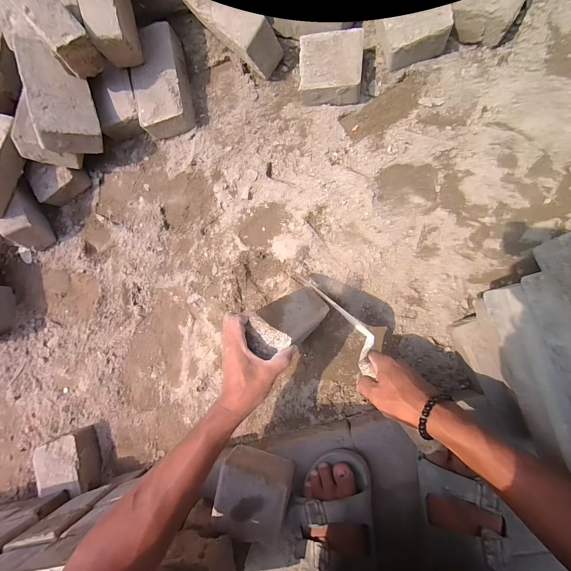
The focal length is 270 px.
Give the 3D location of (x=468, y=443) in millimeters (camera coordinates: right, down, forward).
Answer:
(190, 163, 280)

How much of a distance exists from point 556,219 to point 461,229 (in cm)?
13.8

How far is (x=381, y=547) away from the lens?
0.401 meters

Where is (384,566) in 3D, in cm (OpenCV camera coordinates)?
(14.3, 40.6, 39.3)

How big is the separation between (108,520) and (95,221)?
23.73 inches

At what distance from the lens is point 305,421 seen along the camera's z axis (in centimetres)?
50.1

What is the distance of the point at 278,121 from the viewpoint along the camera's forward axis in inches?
22.31

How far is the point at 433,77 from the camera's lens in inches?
20.02

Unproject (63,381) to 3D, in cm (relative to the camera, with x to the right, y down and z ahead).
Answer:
(-51.4, 22.1, 62.8)

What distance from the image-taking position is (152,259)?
0.609 meters

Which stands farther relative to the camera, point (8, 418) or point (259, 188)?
point (8, 418)

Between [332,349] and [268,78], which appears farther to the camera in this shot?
[268,78]

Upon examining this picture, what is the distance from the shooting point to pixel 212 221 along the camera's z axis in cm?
57.9

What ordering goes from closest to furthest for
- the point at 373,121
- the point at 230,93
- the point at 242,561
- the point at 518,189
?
the point at 242,561 < the point at 518,189 < the point at 373,121 < the point at 230,93

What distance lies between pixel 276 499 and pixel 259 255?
1.313ft

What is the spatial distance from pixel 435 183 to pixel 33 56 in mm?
792

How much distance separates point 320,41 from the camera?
49.2cm

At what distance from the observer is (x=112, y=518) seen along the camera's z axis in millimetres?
281

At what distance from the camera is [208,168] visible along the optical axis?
23.19 inches

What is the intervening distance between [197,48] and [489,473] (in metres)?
0.878

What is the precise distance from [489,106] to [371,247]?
0.324 m

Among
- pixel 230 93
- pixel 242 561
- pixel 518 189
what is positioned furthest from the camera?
pixel 230 93
